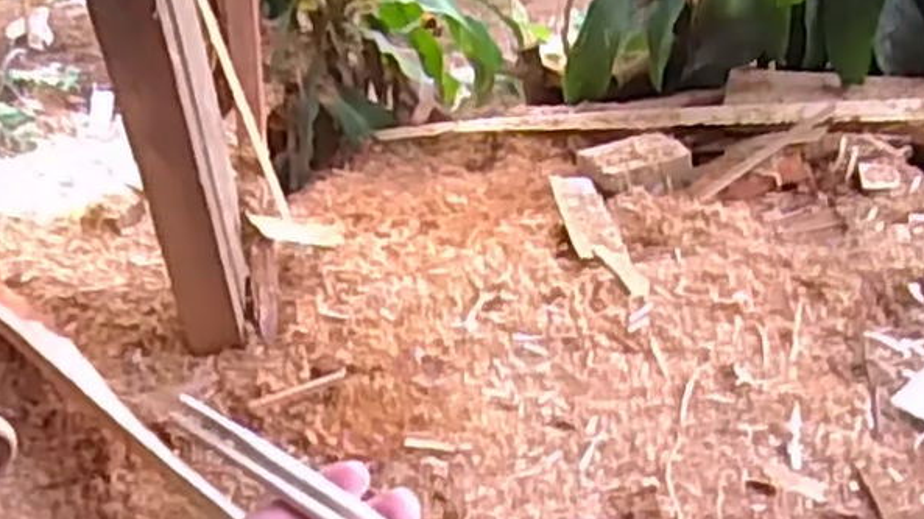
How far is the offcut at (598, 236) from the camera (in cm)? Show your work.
Opposite edges: (567, 176), (634, 297)
Physical size ≈ 15.9 cm
Apparent size = √((634 - 567)² + (297 - 176)²) = 138 px
Focal length ≈ 1090 px
Distance = focal length · physical size / apparent size = 1090 · 15.9 / 138 = 125.6 cm
